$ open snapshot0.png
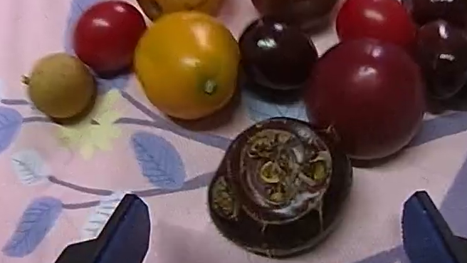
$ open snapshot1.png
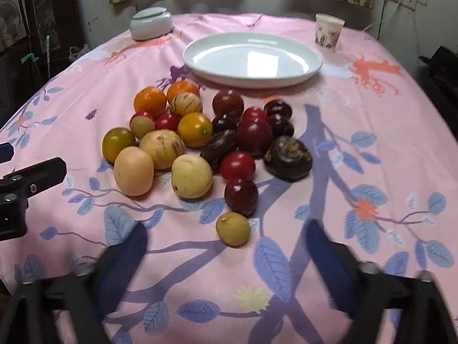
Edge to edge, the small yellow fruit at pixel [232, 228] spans 2.8 cm.
